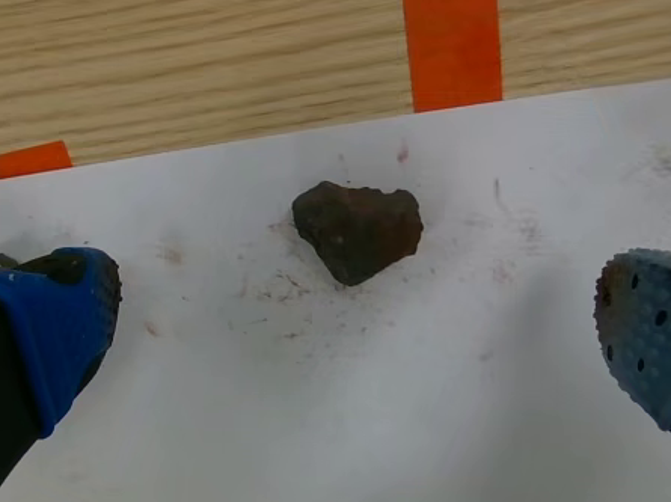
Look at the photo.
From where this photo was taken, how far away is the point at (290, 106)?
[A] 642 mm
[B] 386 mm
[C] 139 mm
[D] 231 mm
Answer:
C
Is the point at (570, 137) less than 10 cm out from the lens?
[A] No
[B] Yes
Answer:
A
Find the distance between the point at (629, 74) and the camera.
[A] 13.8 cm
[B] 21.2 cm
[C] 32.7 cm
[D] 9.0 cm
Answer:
A
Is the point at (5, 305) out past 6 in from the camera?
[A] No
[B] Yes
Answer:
A
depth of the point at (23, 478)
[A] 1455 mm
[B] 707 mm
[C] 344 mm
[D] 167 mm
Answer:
D
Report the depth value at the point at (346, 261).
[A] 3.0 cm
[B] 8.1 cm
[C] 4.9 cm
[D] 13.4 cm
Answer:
D
